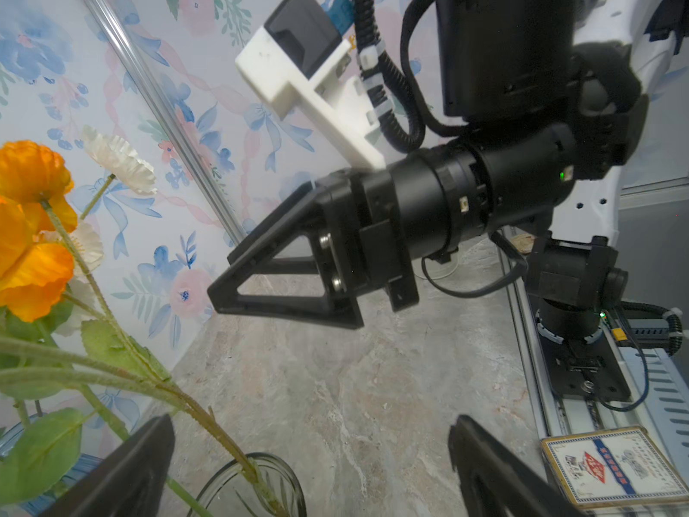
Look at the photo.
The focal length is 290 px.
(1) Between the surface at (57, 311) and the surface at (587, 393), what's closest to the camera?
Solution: Going with the surface at (57, 311).
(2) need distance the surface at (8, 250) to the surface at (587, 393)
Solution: They're about 0.56 m apart.
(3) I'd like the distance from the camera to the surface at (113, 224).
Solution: The surface at (113, 224) sits about 0.60 m away.
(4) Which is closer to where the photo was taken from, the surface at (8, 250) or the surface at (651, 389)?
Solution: The surface at (8, 250) is the nearer one.
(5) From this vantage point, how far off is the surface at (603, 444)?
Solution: Roughly 0.33 m from the viewpoint.
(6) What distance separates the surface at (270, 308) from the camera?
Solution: Approximately 0.15 m.
